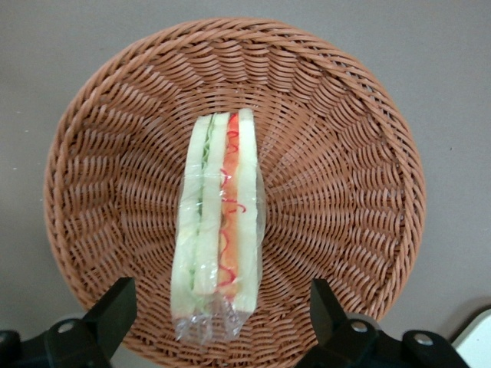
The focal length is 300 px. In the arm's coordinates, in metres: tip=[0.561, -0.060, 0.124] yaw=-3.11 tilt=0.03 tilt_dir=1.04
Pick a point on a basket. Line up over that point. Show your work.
Basket: at (345, 138)
Where the gripper would land: (225, 283)
Offset right in the image: about 0.094 m
Offset up in the image: about 0.075 m
Image right, in the arm's axes = (cos(yaw), sin(yaw)) = (cos(-3.11), sin(-3.11)) = (-1.000, -0.032)
Image up, in the arm's axes = (-sin(yaw), cos(yaw)) = (0.032, -1.000)
Move = offset right * image right + offset up * image up = 0.094 * (-1.000, -0.032) + 0.075 * (0.032, -1.000) = (-0.092, -0.078) m
Goal = tip + move = (0.561, -0.060) + (-0.092, -0.078) = (0.469, -0.138) m
Length of the move = sqrt((-0.092)^2 + (-0.078)^2) = 0.121 m
Lined up before the move (within 0.02 m)? 0.121 >= 0.02, so no
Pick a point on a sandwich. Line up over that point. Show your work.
Sandwich: at (219, 230)
Where the gripper would land: (225, 283)
Offset right in the image: about -0.004 m
Offset up in the image: about 0.025 m
Image right, in the arm's axes = (cos(yaw), sin(yaw)) = (cos(-3.11), sin(-3.11)) = (-1.000, -0.032)
Image up, in the arm's axes = (-sin(yaw), cos(yaw)) = (0.032, -1.000)
Move = offset right * image right + offset up * image up = -0.004 * (-1.000, -0.032) + 0.025 * (0.032, -1.000) = (0.005, -0.025) m
Goal = tip + move = (0.561, -0.060) + (0.005, -0.025) = (0.566, -0.085) m
Length of the move = sqrt(0.005^2 + (-0.025)^2) = 0.025 m
Lined up before the move (within 0.02 m)? 0.025 >= 0.02, so no
